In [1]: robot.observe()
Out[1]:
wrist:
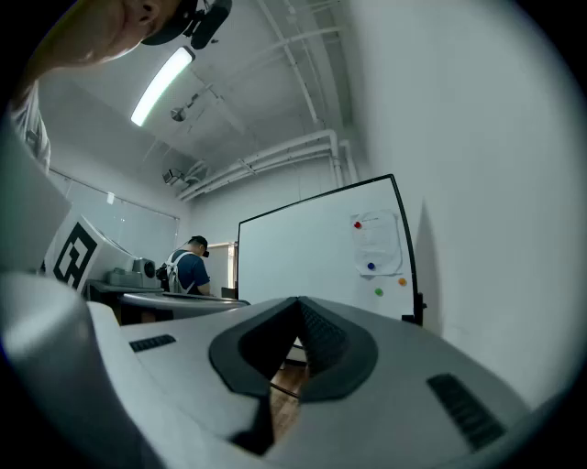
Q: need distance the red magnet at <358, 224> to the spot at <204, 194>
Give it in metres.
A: Estimated: 3.44 meters.
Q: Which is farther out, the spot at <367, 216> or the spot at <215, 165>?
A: the spot at <215, 165>
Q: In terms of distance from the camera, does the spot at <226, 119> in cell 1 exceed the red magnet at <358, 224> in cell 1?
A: yes
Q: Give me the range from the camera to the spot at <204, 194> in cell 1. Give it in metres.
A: The spot at <204, 194> in cell 1 sits about 2.87 meters away.
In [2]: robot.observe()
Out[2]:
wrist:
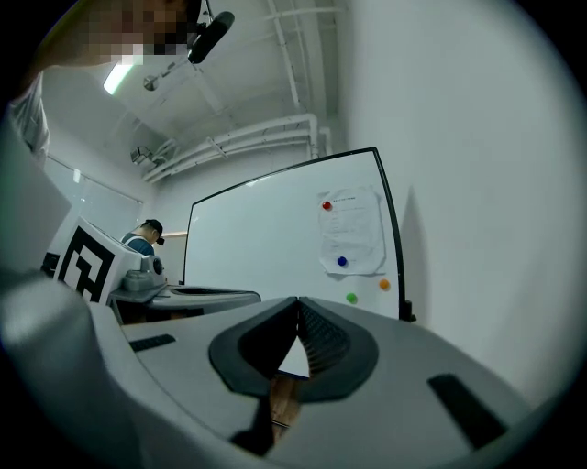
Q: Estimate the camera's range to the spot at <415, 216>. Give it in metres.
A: Close to 0.50 meters.
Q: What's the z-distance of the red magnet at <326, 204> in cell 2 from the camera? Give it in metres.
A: About 0.49 meters.
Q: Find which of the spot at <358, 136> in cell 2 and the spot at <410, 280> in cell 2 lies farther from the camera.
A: Probably the spot at <358, 136> in cell 2.
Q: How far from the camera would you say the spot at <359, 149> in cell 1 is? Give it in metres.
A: 1.68 meters, roughly.
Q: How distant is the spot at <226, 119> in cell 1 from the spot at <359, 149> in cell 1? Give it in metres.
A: Around 2.10 meters.
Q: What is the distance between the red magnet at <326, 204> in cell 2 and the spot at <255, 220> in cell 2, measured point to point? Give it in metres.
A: I get 0.32 meters.
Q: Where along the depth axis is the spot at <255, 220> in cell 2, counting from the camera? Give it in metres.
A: Maybe 0.61 meters.
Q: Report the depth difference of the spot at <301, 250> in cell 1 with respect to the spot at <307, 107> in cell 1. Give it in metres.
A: -0.93 meters.
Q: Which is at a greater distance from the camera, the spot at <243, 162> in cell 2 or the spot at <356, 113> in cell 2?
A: The spot at <243, 162> in cell 2 sits farther back.
